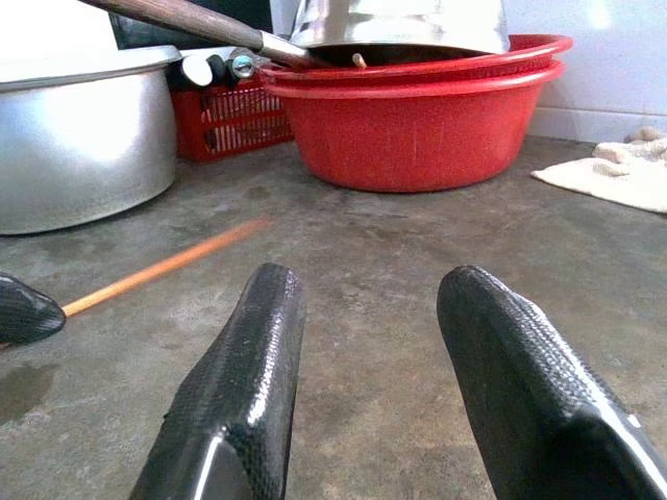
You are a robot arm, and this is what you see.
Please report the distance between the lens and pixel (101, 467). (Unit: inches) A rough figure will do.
6
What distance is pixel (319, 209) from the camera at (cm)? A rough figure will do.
35
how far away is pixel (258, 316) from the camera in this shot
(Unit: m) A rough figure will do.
0.08
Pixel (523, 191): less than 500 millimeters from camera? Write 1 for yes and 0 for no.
1
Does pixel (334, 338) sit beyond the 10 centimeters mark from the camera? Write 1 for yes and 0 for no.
1
